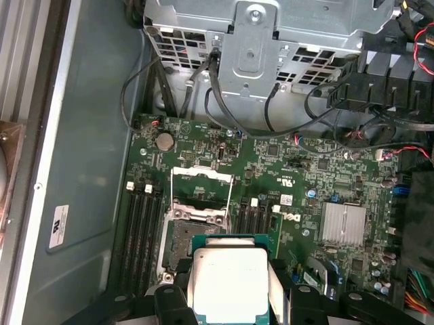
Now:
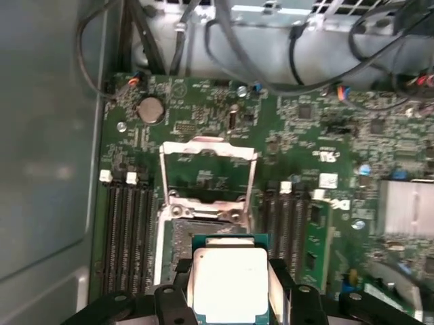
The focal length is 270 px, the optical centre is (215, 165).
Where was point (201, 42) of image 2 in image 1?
[203, 95]
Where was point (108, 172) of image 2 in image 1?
[132, 183]
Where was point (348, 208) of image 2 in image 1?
[299, 220]
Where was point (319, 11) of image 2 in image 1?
[287, 80]
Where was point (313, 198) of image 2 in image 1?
[273, 211]
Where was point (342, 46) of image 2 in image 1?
[302, 105]
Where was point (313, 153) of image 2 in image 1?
[277, 179]
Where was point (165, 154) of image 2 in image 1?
[173, 174]
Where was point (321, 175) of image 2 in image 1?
[281, 195]
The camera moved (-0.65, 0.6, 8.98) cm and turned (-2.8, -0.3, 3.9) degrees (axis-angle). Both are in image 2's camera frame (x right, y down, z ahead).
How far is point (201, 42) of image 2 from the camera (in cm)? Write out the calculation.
Same point in image 1: (203, 95)
Lens distortion: small
Corrected for the turn = (203, 95) rotated by (2.8, 0.3, -3.9) degrees = (199, 82)
Parallax in y = 82 - 42 = 40 px
Pixels from centre = 82 - 165 = -83 px
Depth = (focal length · move down - pixels from centre · move ahead) / parallax = (270 · 0.6 - (-83) · 8.98) / 40 = (162 - (-745.34)) / 40 = 907.34 / 40 = 22.7 cm
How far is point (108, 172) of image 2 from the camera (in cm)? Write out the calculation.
Same point in image 1: (132, 183)
Lens distortion: small
Corrected for the turn = (132, 183) rotated by (2.8, 0.3, -3.9) degrees = (135, 175)
Parallax in x = 135 - 108 = 27 px
Pixels from centre = 135 - 215 = -80 px
Depth = (focal length · move right - pixels from centre · move ahead) / parallax = (270 · (-0.65) - (-80) · 8.98) / 27 = (-175.5 - (-718.4)) / 27 = 542.9 / 27 = 20.1 cm
